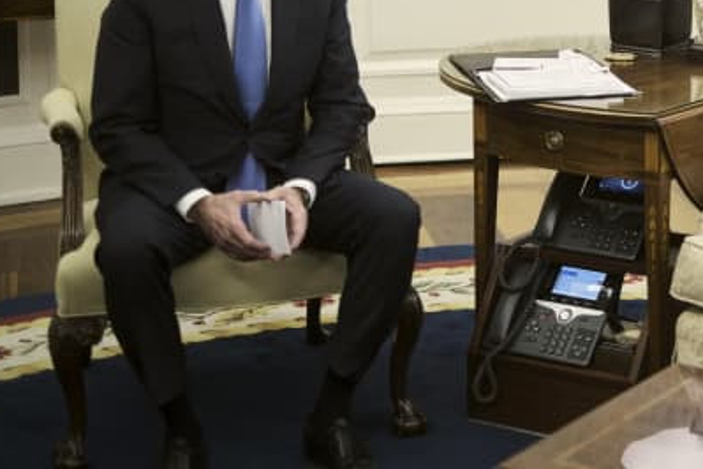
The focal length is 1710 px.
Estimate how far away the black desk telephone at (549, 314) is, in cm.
329.5
